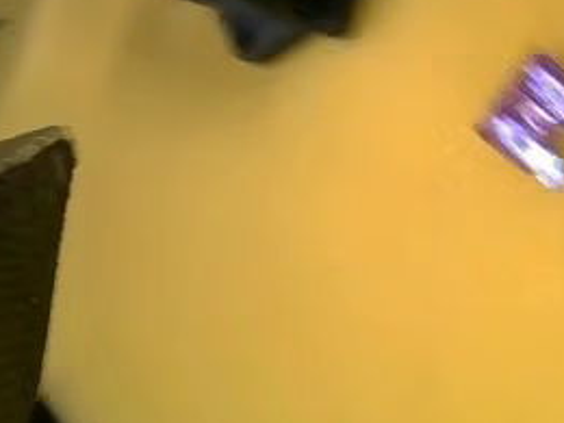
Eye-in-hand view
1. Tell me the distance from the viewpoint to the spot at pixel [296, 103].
About 19.0 cm.
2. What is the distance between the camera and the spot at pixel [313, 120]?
About 18.5 cm.
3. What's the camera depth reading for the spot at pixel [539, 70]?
About 14.5 cm.
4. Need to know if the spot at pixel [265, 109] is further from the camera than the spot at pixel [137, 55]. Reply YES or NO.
NO.
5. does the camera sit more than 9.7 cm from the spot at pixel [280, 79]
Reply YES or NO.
YES.
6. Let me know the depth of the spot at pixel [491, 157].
About 15.1 cm.
